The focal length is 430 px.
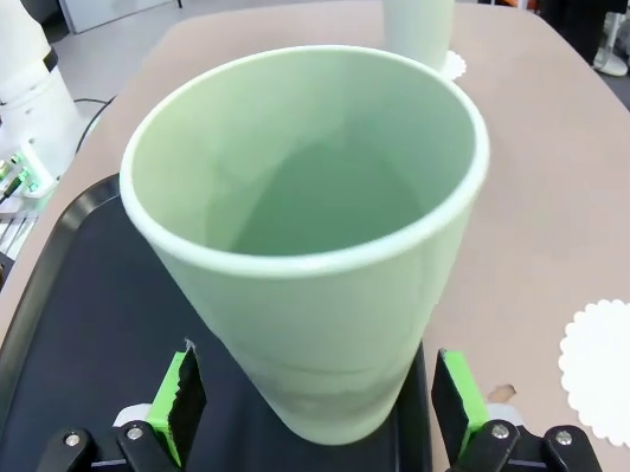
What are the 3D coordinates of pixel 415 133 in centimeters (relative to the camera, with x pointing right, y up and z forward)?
(3.0, 3.0, 12.2)

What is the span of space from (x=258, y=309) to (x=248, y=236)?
81mm

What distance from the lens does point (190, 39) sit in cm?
55.5

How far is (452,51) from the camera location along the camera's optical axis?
45.9 centimetres

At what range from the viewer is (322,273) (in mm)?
69

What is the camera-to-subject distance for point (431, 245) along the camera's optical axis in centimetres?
7.5

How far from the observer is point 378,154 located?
14.0 cm

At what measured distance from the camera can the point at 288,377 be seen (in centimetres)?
11.1

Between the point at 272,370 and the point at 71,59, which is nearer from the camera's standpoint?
the point at 272,370

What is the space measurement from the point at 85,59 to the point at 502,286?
3.53m

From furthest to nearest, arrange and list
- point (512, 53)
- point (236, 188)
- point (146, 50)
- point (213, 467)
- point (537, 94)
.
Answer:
1. point (146, 50)
2. point (512, 53)
3. point (537, 94)
4. point (213, 467)
5. point (236, 188)

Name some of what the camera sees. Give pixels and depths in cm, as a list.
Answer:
- empty white coaster (621, 372): 19.8 cm

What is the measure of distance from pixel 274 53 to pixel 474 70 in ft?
1.25

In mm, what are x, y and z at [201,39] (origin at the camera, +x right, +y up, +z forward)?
(-158, 277, 547)

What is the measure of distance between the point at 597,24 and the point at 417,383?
2081 millimetres

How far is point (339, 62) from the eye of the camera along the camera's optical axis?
0.12 meters

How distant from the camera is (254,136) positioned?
0.14 meters

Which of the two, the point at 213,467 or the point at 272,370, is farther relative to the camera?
the point at 213,467
